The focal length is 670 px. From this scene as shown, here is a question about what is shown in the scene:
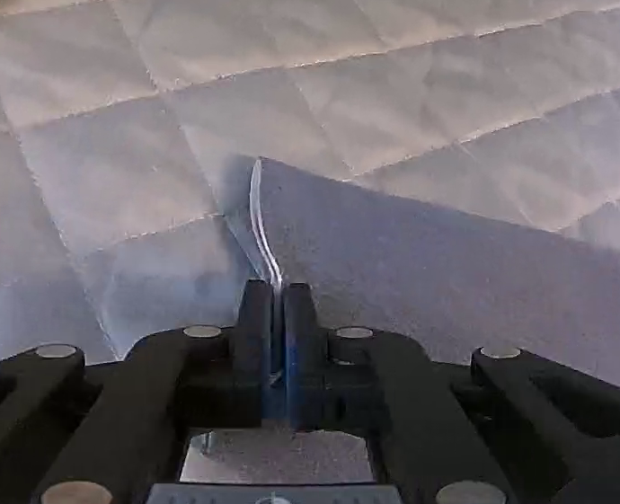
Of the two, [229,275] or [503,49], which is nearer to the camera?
[229,275]

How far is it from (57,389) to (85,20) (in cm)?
15.3

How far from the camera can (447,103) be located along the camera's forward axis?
238 mm

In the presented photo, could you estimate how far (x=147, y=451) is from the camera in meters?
0.077

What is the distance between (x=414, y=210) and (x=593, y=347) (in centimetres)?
6.9

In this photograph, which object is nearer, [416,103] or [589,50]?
[416,103]

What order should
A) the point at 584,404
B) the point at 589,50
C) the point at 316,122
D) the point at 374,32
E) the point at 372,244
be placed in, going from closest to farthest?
1. the point at 584,404
2. the point at 372,244
3. the point at 316,122
4. the point at 374,32
5. the point at 589,50

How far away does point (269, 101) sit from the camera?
211 millimetres

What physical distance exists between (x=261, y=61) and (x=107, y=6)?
0.184 feet

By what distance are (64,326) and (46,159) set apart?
1.97 inches

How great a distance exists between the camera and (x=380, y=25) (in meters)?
0.248

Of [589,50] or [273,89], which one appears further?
[589,50]

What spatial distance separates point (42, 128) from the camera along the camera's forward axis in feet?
0.585

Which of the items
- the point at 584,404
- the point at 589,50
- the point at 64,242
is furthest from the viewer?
the point at 589,50

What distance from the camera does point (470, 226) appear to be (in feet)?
0.662

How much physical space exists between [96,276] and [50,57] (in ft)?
0.250

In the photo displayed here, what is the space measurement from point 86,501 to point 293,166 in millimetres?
145

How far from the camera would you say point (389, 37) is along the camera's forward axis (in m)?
0.246

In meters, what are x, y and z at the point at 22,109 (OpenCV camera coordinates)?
(-0.084, -0.040, 0.179)

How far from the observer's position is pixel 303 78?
8.67 inches

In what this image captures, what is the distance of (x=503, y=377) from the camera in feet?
0.306

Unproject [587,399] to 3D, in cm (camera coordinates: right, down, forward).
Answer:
(3.8, 2.2, 8.7)

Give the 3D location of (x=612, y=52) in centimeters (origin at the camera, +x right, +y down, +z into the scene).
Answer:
(14.8, -9.1, 28.9)
